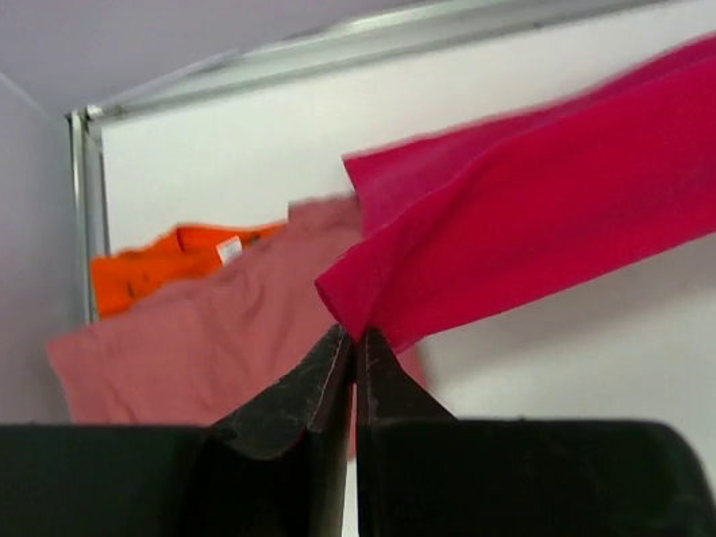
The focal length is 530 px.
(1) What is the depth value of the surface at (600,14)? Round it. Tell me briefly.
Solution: The camera is 54 centimeters from the surface at (600,14).
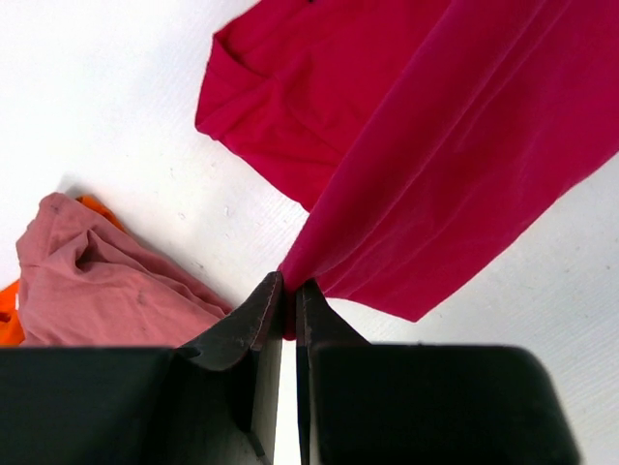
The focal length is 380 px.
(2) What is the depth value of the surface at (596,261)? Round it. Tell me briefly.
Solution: The camera is 26 centimeters from the surface at (596,261).
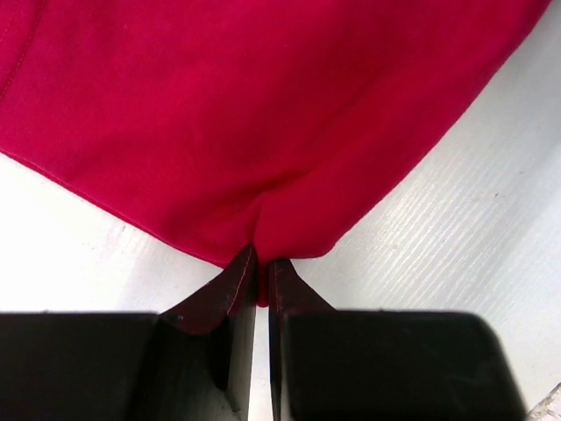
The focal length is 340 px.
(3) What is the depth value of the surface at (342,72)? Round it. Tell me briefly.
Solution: The camera is 14 centimeters from the surface at (342,72).
